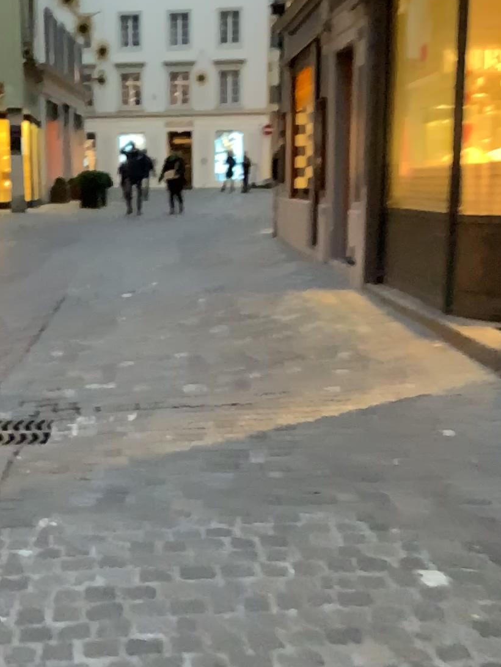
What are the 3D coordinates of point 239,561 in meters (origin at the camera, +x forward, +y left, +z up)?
(3.00, 0.03, -0.70)

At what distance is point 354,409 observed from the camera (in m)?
4.64

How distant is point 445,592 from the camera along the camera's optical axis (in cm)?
280

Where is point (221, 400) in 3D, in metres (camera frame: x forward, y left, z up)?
(4.81, 0.14, -0.33)

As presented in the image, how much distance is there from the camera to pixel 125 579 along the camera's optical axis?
287 centimetres

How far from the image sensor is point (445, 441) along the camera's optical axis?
4168 mm

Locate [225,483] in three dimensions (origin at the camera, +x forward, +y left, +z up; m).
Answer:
(3.69, 0.09, -0.57)

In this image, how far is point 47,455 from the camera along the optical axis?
402 centimetres

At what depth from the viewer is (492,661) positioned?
2.43 metres

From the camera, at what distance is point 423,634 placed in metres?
2.56

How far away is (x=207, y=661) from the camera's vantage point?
7.91ft

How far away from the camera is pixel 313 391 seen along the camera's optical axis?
4.94 m
